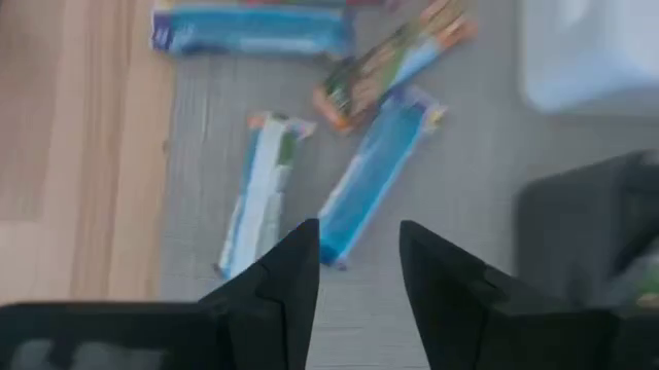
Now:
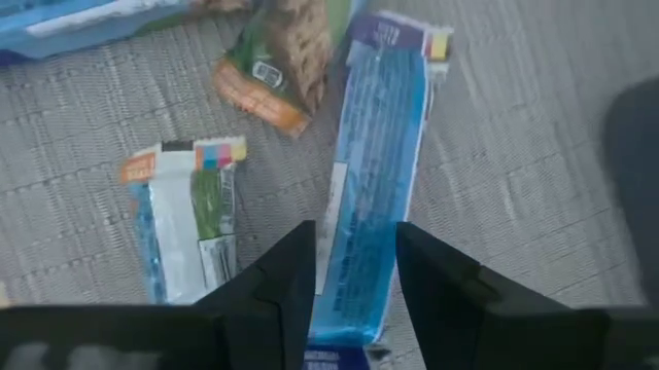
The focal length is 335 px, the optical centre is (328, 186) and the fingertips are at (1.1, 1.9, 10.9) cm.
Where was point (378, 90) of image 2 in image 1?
[390, 125]
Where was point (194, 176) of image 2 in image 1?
[282, 135]
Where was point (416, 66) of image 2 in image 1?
[415, 120]
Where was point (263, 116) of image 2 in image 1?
[328, 118]
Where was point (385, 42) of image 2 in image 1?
[407, 103]
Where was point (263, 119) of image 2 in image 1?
[328, 119]
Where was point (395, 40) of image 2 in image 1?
[413, 104]
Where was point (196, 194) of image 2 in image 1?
[280, 144]
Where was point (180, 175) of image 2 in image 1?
[276, 132]
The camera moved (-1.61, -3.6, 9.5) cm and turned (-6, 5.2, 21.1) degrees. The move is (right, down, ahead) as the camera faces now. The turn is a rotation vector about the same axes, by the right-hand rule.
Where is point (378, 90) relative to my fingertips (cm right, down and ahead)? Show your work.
Match in image 1: (390, 125)
Lens distortion: small
With the camera's turn undone = (390, 125) rotated by (6, -5.2, -21.1) degrees = (328, 76)
Disparity in x = 328 − 378 = -50 px
Pixels from centre = 328 − 328 = 0 px
Depth = (focal length × move right − pixels from centre × move ahead) ÷ disparity = (335 × (-1.61) − 0 × 9.5) ÷ (-50) = (-539.35 − 0) ÷ (-50) = -539.35 ÷ (-50) = 10.8 cm
Right of the camera = (x − centre x) × depth ÷ focal length = (378 − 328) × 10.8 ÷ 335 = 1.6 cm
Down from the camera = (y − centre y) × depth ÷ focal length = (90 − 186) × 10.8 ÷ 335 = -3.1 cm
Offset = (right, down, depth) − fingertips = (1.6, -3.1, 10.8) − (1.1, 1.9, 10.9) = (0.5, -5.0, -0.1) cm
Would closing now pinch that exact spot? no
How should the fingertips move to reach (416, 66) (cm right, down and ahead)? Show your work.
Match in image 1: (415, 120)
Lens distortion: small
With the camera's turn undone = (415, 120) rotated by (6, -5.2, -21.1) degrees = (350, 63)
Disparity in x = 350 − 416 = -66 px
Pixels from centre = 350 − 328 = 22 px
Depth = (focal length × move right − pixels from centre × move ahead) ÷ disparity = (335 × (-1.61) − 22 × 9.5) ÷ (-66) = (-539.35 − 209) ÷ (-66) = -748.35 ÷ (-66) = 11.3 cm
Right of the camera = (x − centre x) × depth ÷ focal length = (416 − 328) × 11.3 ÷ 335 = 3.0 cm
Down from the camera = (y − centre y) × depth ÷ focal length = (66 − 186) × 11.3 ÷ 335 = -4.0 cm
Offset = (right, down, depth) − fingertips = (3.0, -4.0, 11.3) − (1.1, 1.9, 10.9) = (1.9, -5.9, 0.4) cm
Would closing now pinch that exact spot? no
